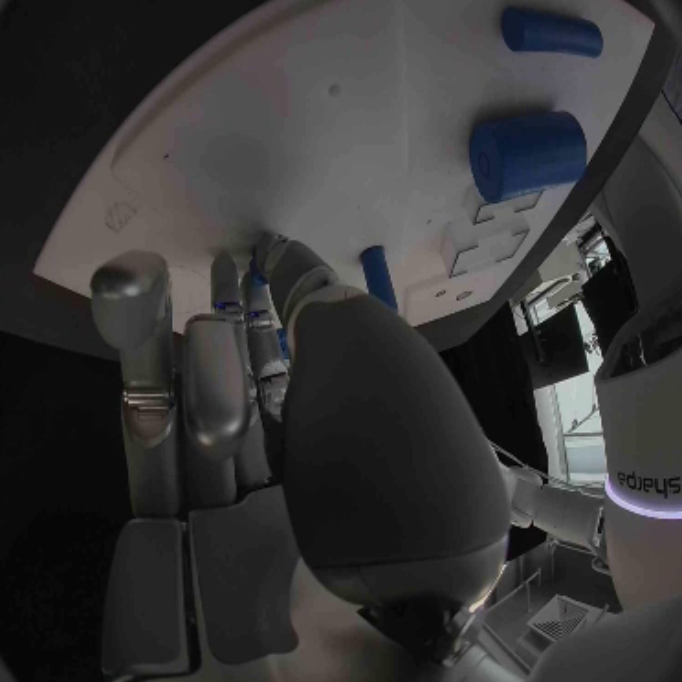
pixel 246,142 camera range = 7.0 centimeters.
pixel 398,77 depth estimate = 6.4 centimeters.
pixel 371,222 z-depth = 13.0 centimeters.
